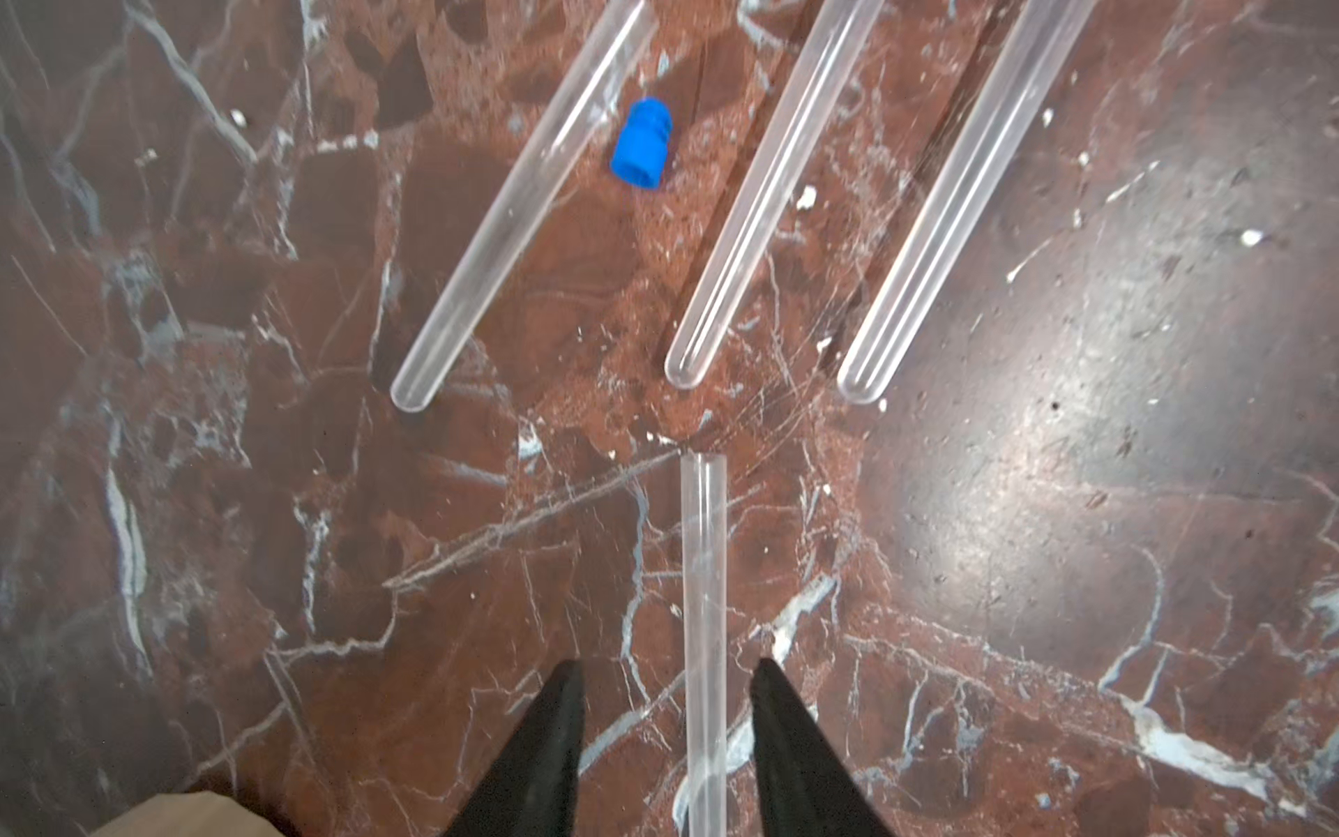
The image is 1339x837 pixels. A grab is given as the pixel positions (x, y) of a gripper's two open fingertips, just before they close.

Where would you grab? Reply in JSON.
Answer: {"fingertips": [[597, 134], [703, 167]]}

